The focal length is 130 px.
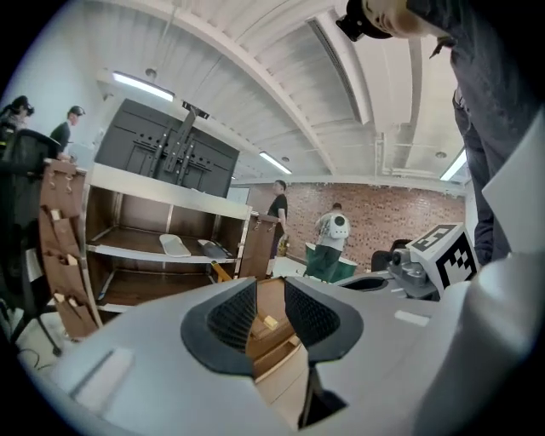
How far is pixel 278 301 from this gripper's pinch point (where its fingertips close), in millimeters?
636

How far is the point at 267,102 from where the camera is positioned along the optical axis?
177.0 cm

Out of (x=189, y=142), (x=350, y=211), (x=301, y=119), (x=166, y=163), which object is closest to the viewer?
(x=166, y=163)

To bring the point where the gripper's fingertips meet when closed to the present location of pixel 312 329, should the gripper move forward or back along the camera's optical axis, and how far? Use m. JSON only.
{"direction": "back", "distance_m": 0.038}

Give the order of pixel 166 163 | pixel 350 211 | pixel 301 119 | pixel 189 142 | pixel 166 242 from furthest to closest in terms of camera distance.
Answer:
pixel 350 211
pixel 301 119
pixel 189 142
pixel 166 163
pixel 166 242

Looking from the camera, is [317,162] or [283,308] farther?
[317,162]

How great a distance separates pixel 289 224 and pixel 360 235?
2154 mm

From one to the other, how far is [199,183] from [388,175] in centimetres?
391.6

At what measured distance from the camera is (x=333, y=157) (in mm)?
2899

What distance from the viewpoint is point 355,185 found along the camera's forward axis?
3.08 meters

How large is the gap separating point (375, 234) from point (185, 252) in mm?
3551

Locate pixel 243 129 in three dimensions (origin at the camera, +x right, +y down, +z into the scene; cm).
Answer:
(-69.3, -205.6, 264.8)

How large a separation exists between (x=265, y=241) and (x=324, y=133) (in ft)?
8.22

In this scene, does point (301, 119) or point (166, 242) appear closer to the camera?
point (166, 242)

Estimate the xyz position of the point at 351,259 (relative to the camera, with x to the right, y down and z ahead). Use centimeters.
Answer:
(198.0, 108.6, 286.3)

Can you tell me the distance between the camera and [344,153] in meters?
2.61

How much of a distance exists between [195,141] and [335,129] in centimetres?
235.5

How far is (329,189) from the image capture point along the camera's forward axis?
11.665ft

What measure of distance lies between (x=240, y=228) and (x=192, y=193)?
0.32 metres

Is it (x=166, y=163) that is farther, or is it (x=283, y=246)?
(x=283, y=246)

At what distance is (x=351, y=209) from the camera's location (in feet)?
10.07

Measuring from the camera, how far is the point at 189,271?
34.48 inches

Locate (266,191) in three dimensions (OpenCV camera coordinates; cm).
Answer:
(-23.1, -102.8, 517.7)

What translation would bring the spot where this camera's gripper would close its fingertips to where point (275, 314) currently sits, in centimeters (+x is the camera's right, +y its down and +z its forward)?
(0.5, 40.3, 40.2)

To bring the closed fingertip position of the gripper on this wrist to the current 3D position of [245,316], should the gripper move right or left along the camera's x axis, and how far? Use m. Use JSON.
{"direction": "left", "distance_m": 0.030}

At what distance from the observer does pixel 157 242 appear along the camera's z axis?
0.56 metres

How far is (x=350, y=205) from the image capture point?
10.165ft
